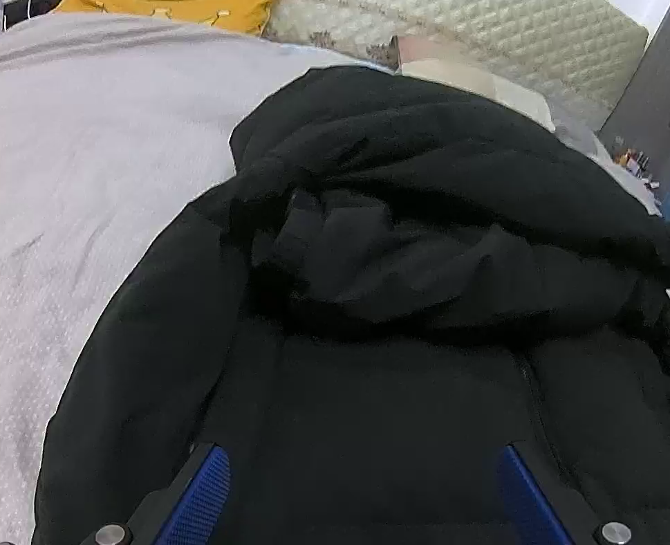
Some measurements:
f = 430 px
Tell me the distance from the viewpoint to point (192, 492). Report lengths in inches. Reply in plain English. Roughly 3 inches from the viewpoint.
What's the straight distance from point (236, 294) over to point (626, 124), in inches? Reply in plain English. About 62 inches.
How far back from the lens is point (626, 124), in inches? Reply in plain English. 47 inches.
the camera and point (236, 294) more than 20 inches apart? (Y/N) N
How far does point (227, 37) lie from the point of view of this shot, in inches? Reply in plain English. Roughly 30 inches.
What's the distance from my viewpoint to point (193, 189), in inches? Reply in plain English. 15 inches or so.
I need to know: is point (452, 189) nearer the camera than point (626, 153) is? (Y/N) Y
